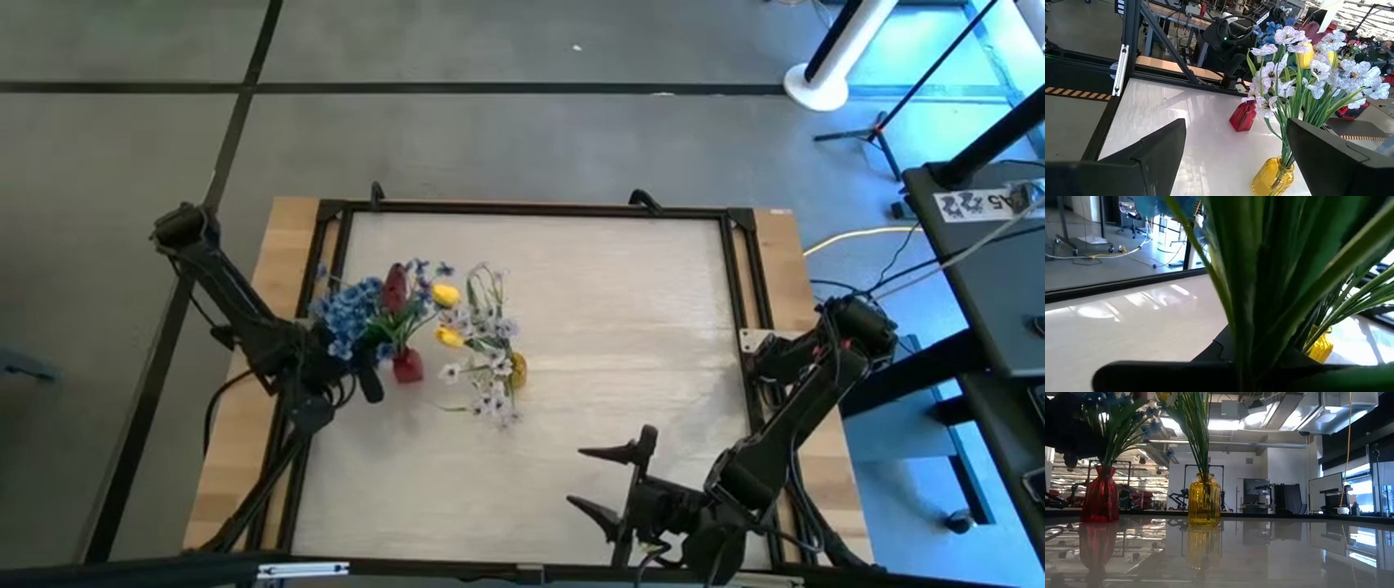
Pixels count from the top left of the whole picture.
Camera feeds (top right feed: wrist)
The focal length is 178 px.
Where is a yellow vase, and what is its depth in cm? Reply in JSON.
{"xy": [1273, 175], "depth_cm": 34.3}
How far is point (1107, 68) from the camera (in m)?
0.560
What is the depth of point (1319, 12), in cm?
354.0
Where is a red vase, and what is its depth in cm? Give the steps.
Pixel: (1243, 115)
Edge pixels: (1236, 108), (1254, 119)
Span in pixels = √((1254 - 1236)² + (119 - 108)²) = 21 px
Real span ≈ 6.1 cm
Distance from the camera = focal length × real span / span in pixels = 178 × 6.1 / 21 = 51.7 cm
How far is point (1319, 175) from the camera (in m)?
0.078
